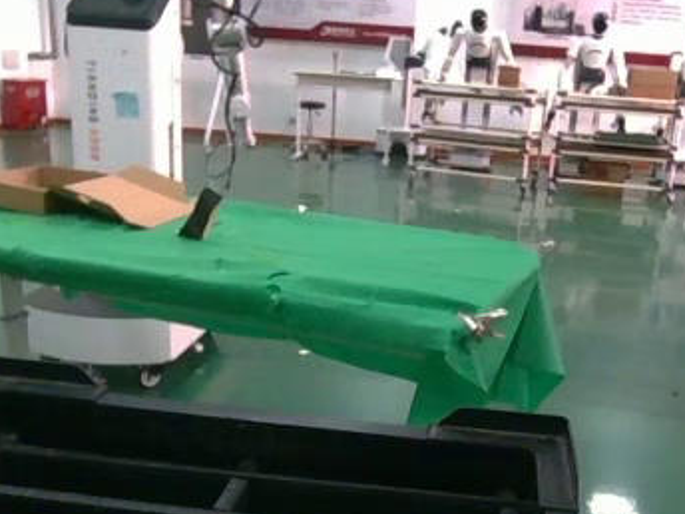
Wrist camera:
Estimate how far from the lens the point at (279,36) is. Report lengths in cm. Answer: 660.0cm from the camera.
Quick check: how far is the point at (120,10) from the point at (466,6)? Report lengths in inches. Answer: Roughly 172.1in.
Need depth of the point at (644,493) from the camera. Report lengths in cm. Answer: Approximately 198.9cm.
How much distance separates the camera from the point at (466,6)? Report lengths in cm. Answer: It's about 623.0cm away.
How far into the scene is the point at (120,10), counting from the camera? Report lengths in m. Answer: Roughly 2.365m from the viewpoint.
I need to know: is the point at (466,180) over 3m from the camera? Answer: Yes
